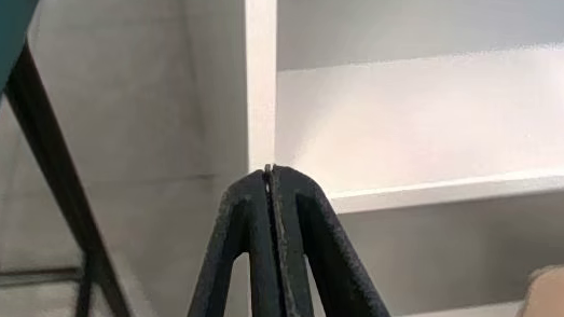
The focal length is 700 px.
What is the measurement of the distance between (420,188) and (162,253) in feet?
2.12

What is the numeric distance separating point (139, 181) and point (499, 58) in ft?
2.41

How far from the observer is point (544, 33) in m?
0.67

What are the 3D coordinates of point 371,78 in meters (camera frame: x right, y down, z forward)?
(0.075, -0.068, 0.617)

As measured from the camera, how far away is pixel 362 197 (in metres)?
0.50

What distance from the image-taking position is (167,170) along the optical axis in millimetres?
1233

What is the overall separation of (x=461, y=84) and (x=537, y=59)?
8.3 centimetres

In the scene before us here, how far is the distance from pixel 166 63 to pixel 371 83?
3.177 feet

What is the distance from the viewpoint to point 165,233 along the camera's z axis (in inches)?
43.67

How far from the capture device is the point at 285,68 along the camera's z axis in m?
0.63

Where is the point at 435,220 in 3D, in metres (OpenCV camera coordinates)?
(0.207, 0.086, 0.970)

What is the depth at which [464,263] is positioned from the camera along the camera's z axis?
2.981 feet

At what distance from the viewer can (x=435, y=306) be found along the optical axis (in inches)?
33.70

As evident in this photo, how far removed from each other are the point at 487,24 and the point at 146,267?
61.8cm

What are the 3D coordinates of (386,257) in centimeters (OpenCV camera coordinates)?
(13.5, 13.0, 91.9)

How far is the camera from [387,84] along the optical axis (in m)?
0.61

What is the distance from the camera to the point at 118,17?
65.64 inches

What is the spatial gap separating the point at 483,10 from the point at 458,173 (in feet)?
0.84
